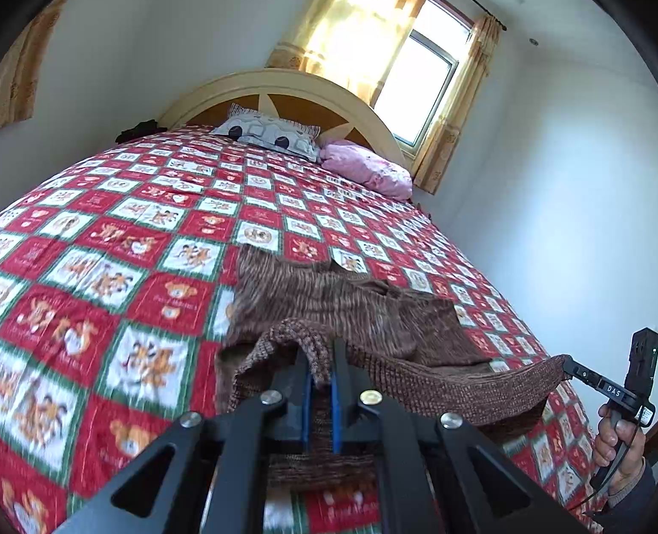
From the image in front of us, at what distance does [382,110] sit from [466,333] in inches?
69.49

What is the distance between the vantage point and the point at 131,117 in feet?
3.916

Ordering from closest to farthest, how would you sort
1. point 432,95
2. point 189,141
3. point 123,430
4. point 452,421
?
point 452,421, point 123,430, point 189,141, point 432,95

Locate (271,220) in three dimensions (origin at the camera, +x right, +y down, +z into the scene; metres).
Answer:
(-0.118, -0.098, 0.527)

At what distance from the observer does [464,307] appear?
0.597 metres

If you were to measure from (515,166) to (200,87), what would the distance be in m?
2.399

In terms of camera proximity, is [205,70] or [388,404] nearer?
[388,404]

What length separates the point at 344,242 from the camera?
604mm

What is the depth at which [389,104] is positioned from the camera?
1.648 m

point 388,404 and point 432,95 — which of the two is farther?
point 432,95

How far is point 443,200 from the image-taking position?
2.097 meters

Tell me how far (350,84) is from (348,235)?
1.435m

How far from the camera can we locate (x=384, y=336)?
0.345 metres

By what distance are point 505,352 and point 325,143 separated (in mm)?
1531

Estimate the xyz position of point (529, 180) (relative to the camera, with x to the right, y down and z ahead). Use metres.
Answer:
(1.547, -0.692, 1.502)

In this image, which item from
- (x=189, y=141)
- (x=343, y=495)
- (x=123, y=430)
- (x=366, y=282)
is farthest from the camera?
(x=189, y=141)

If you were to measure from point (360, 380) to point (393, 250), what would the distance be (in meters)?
0.650

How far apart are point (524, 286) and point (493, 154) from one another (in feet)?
4.046

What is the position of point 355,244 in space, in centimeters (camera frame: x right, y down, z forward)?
(6.5, -5.4, 63.0)

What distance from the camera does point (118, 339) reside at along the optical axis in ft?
0.609

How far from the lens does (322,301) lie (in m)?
0.362

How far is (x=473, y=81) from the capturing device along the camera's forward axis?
1.444 m

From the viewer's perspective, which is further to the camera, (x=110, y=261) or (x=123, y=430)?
(x=110, y=261)
